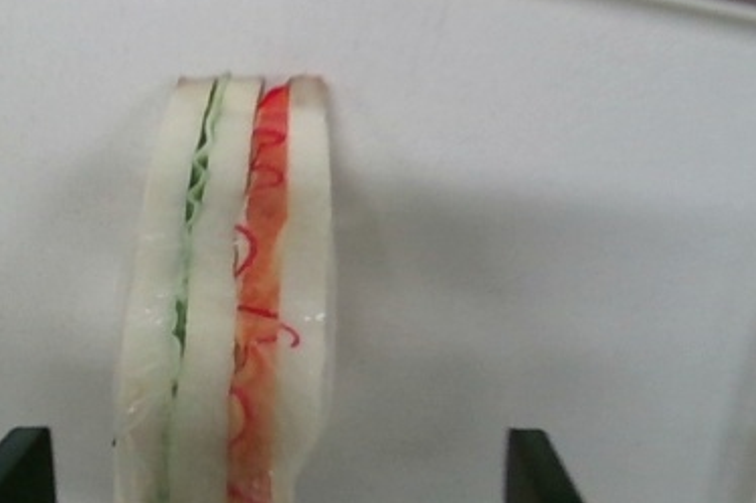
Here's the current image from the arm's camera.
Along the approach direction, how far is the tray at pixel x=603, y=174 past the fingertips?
102 mm forward.
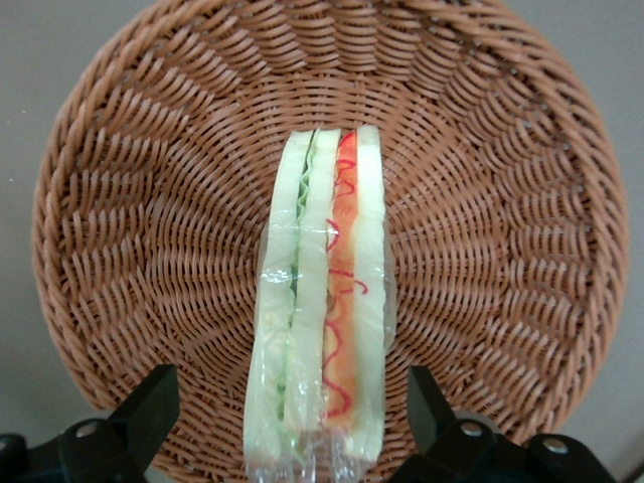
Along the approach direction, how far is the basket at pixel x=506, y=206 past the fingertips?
70 mm forward.
